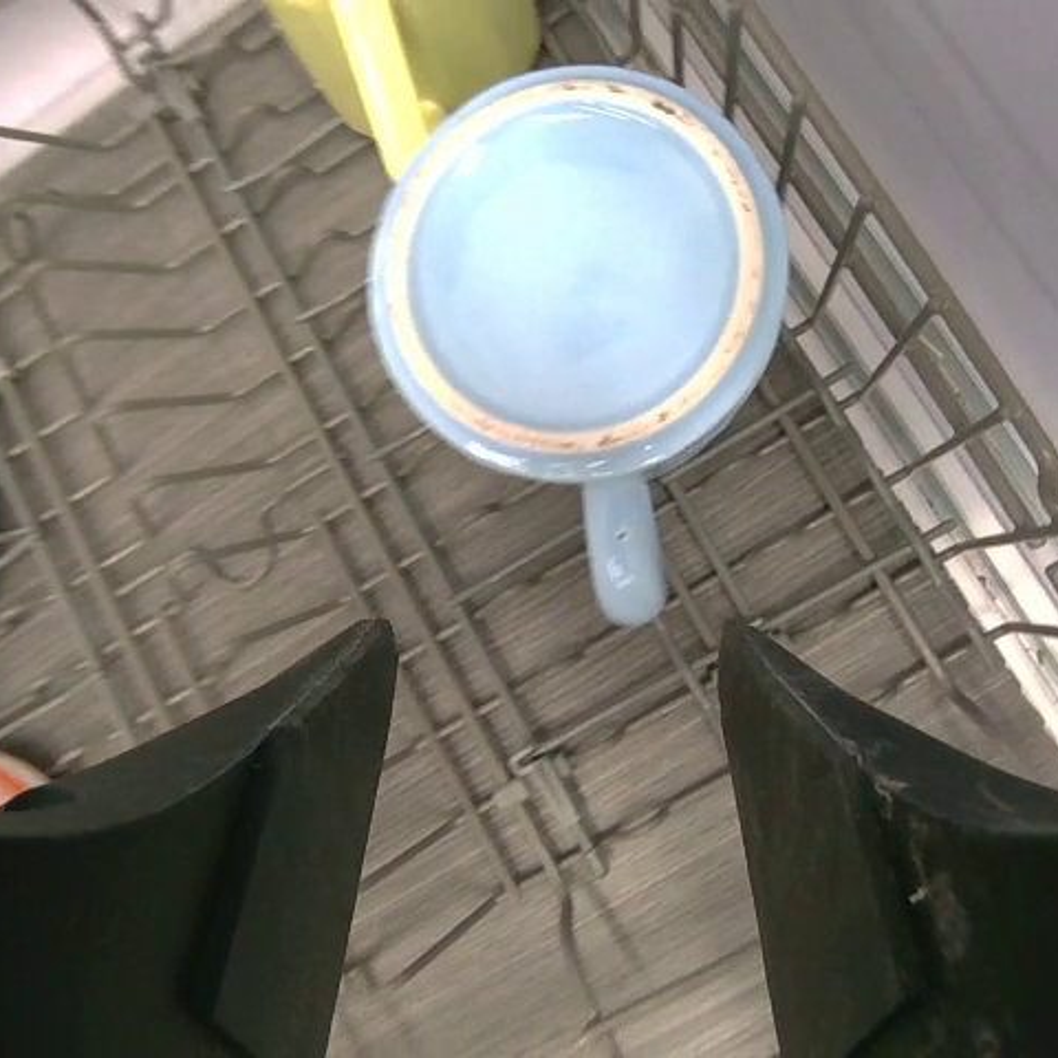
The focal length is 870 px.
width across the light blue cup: 98 millimetres
